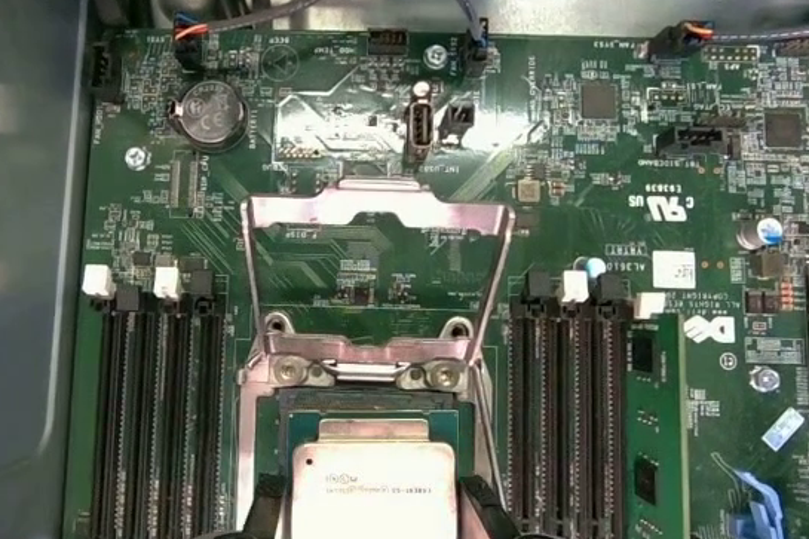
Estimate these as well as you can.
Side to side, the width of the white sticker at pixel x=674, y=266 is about 0.013 meters.
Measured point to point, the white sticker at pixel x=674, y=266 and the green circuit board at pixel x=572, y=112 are 0.058 meters apart.
